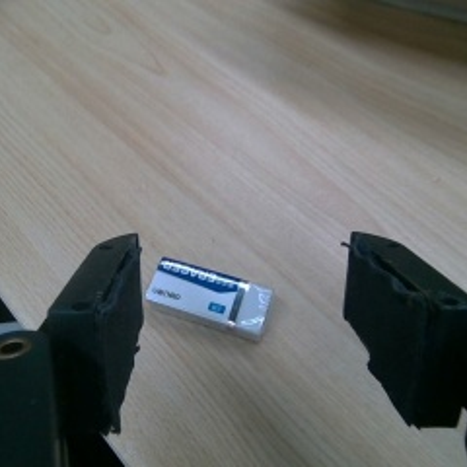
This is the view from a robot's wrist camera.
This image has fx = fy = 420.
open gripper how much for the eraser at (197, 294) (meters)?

0.02

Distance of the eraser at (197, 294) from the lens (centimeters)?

15

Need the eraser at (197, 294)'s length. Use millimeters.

43

